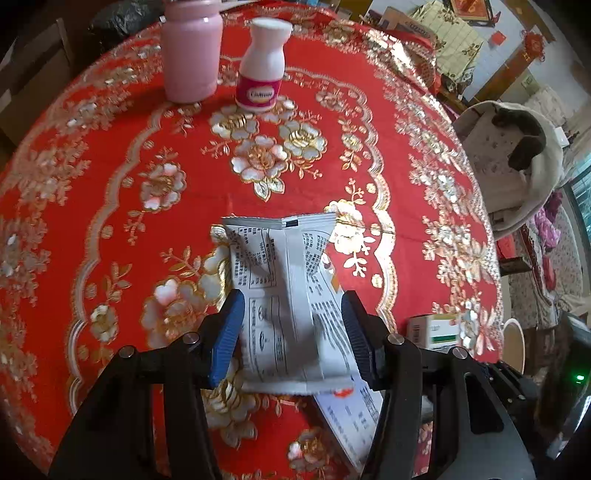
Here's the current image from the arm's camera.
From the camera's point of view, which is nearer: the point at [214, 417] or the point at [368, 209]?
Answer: the point at [214, 417]
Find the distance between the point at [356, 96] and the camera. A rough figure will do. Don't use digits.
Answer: thirty-one centimetres
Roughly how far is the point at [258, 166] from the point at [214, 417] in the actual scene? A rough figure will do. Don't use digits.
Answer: twenty-one centimetres
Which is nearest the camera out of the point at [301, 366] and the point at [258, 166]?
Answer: the point at [301, 366]
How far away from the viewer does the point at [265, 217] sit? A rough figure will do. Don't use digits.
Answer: eighteen centimetres
